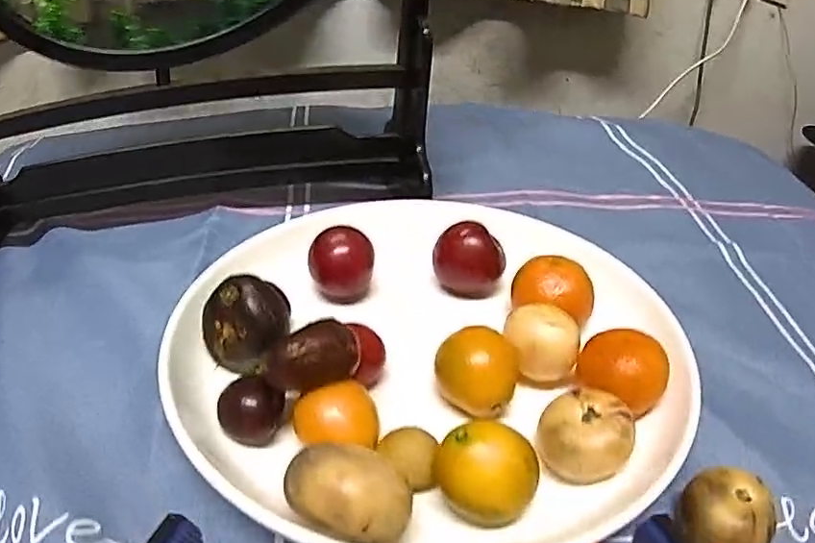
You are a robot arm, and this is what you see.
Before the grasp: does the pale yellow round fruit at (545, 334) fit within a 20 mm grip aperture? Return a boolean. false
What depth does the camera see the pale yellow round fruit at (545, 334) at? [mm] 269
Depth-wise, the white plate at (411, 313) or the dark brown wrinkled fruit at (246, 313): which comes first? dark brown wrinkled fruit
